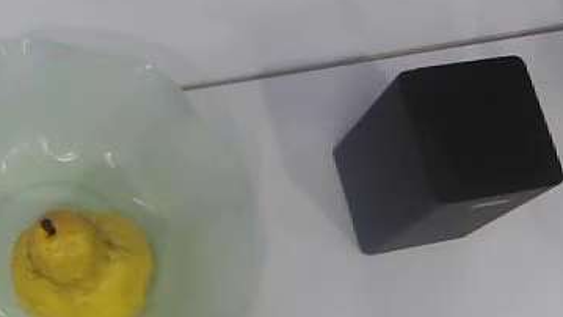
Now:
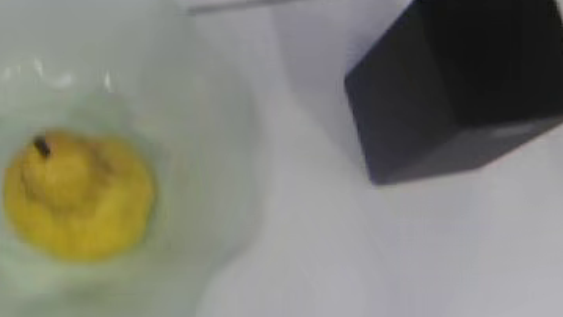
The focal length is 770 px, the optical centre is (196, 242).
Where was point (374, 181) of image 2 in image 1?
[363, 249]
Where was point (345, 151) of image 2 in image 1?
[337, 219]
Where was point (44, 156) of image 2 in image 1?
[50, 234]
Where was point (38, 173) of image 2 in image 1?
[44, 250]
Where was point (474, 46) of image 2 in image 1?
[453, 125]
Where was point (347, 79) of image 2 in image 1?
[336, 150]
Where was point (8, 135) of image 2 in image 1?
[15, 213]
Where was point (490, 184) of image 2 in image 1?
[477, 248]
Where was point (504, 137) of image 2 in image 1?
[485, 208]
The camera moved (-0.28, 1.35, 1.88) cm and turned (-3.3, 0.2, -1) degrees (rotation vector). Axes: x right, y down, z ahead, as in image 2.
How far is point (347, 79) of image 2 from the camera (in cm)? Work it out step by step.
Same point in image 1: (336, 150)
Lens distortion: small
Corrected for the turn = (336, 150) rotated by (3.3, -0.2, 1) degrees = (336, 107)
Shift in y = 107 - 79 = 28 px
Pixels from centre = 107 - 242 = -135 px
Depth = (focal length * move down - pixels from centre * move ahead) / shift = (770 * 1.35 - (-135) * 1.88) / 28 = (1039.5 - (-253.8)) / 28 = 1293.3 / 28 = 46.2 cm
